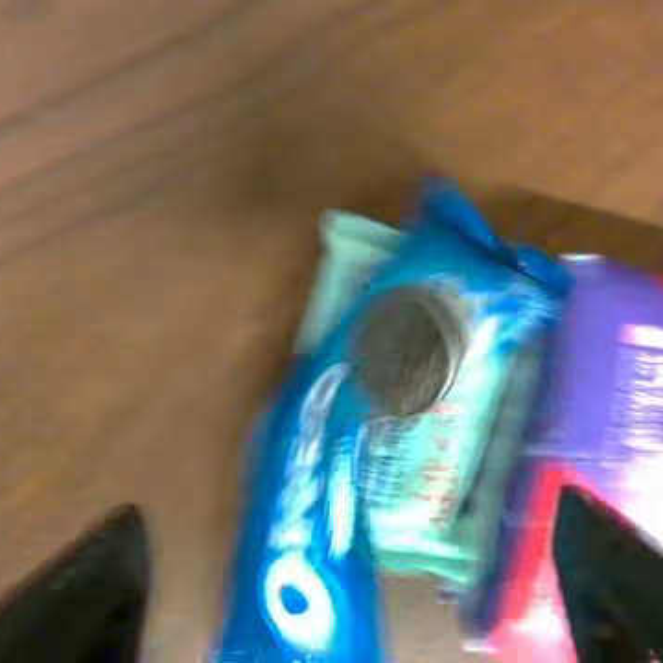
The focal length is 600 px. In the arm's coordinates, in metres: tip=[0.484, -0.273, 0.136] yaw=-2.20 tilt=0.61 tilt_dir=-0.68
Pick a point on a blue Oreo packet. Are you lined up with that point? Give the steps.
Blue Oreo packet: at (315, 483)
Spot straight below the gripper: (325, 494)
Gap right in the picture ≈ -0.003 m
Gap up in the picture ≈ 0.003 m
Picture right, in the arm's axes = (cos(yaw), sin(yaw)) = (cos(-2.20), sin(-2.20)) = (-0.589, -0.808)
Picture up, in the arm's axes = (-sin(yaw), cos(yaw)) = (0.808, -0.589)
Move = gap right × picture right + gap up × picture up = -0.003 × (-0.589, -0.808) + 0.003 × (0.808, -0.589) = (0.004, 0.001) m
New position = tip + move = (0.484, -0.273) + (0.004, 0.001) = (0.488, -0.272) m
Length of the move = √(0.004² + 0.001²) = 0.004 m
Lined up (within 0.02 m)? 0.004 < 0.02, so yes
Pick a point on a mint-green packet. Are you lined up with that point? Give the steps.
Mint-green packet: at (433, 481)
Spot straight below the gripper: (325, 494)
Gap right in the picture ≈ 0.036 m
Gap up in the picture ≈ 0.004 m
Picture right, in the arm's axes = (cos(yaw), sin(yaw)) = (cos(-2.20), sin(-2.20)) = (-0.589, -0.808)
Picture up, in the arm's axes = (-sin(yaw), cos(yaw)) = (0.808, -0.589)
Move = gap right × picture right + gap up × picture up = 0.036 × (-0.589, -0.808) + 0.004 × (0.808, -0.589) = (-0.018, -0.031) m
New position = tip + move = (0.484, -0.273) + (-0.018, -0.031) = (0.466, -0.304) m
Length of the move = √((-0.018)² + (-0.031)²) = 0.036 m
Lined up (within 0.02 m)? 0.036 ≥ 0.02, so no
